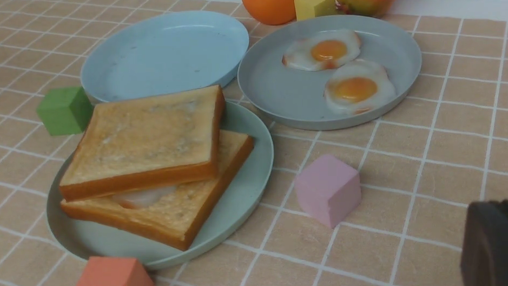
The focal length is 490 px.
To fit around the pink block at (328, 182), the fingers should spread 0.047 m.
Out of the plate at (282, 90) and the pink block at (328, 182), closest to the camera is the pink block.
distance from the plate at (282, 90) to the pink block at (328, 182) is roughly 0.165 m
